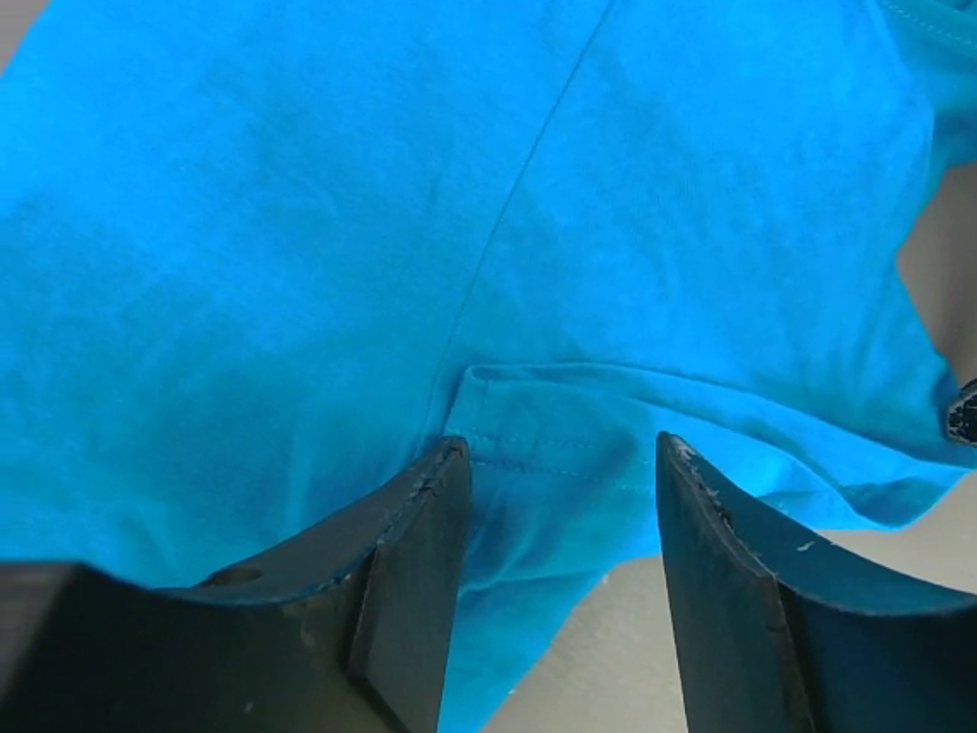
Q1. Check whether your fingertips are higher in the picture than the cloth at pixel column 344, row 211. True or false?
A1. False

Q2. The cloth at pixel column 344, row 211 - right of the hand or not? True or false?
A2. False

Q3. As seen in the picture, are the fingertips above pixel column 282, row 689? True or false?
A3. True

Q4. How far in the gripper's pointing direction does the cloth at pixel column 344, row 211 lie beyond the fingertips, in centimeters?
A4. 3.3

